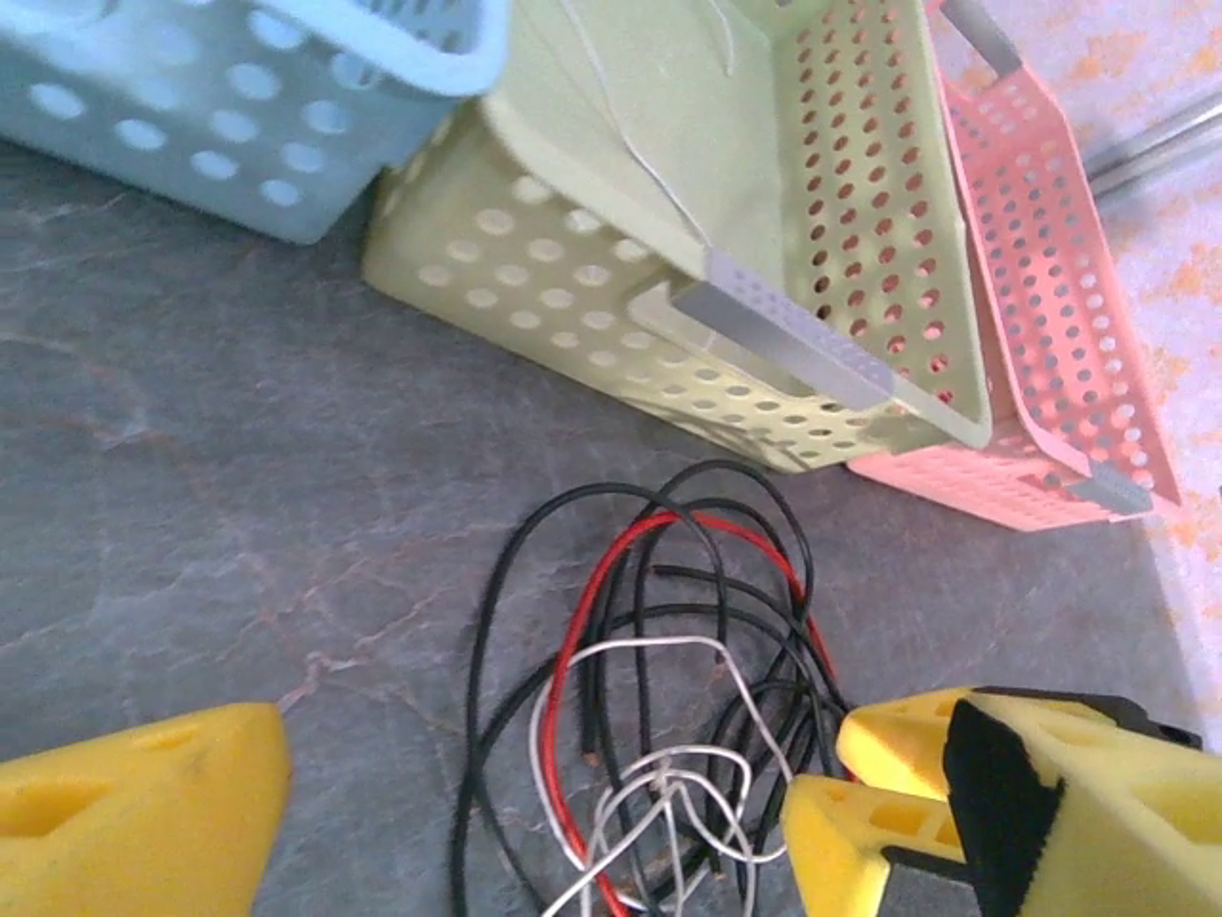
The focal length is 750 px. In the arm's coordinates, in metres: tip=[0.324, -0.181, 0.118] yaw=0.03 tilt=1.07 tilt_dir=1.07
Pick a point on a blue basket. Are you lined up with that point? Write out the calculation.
Blue basket: at (256, 113)
Where the gripper would land if it went straight down: (302, 758)
Offset right in the image ≈ -0.046 m
Offset up in the image ≈ 0.119 m
Image right, in the arm's axes = (cos(yaw), sin(yaw)) = (cos(0.03), sin(0.03)) = (1.000, 0.030)
Image up, in the arm's axes = (-sin(yaw), cos(yaw)) = (-0.030, 1.000)
Move = offset right × image right + offset up × image up = -0.046 × (1.000, 0.030) + 0.119 × (-0.030, 1.000) = (-0.050, 0.118) m
Target = tip + move = (0.324, -0.181) + (-0.050, 0.118) = (0.274, -0.063) m
Length of the move = √((-0.050)² + 0.118²) = 0.128 m
Lined up (within 0.02 m)? 0.128 ≥ 0.02, so no
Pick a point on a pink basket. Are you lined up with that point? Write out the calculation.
Pink basket: at (1075, 453)
Where the gripper would land if it went straight down: (302, 758)
Offset right in the image ≈ 0.265 m
Offset up in the image ≈ 0.117 m
Image right, in the arm's axes = (cos(yaw), sin(yaw)) = (cos(0.03), sin(0.03)) = (1.000, 0.030)
Image up, in the arm's axes = (-sin(yaw), cos(yaw)) = (-0.030, 1.000)
Move = offset right × image right + offset up × image up = 0.265 × (1.000, 0.030) + 0.117 × (-0.030, 1.000) = (0.261, 0.125) m
Target = tip + move = (0.324, -0.181) + (0.261, 0.125) = (0.585, -0.056) m
Length of the move = √(0.261² + 0.125²) = 0.289 m
Lined up (within 0.02 m)? 0.289 ≥ 0.02, so no
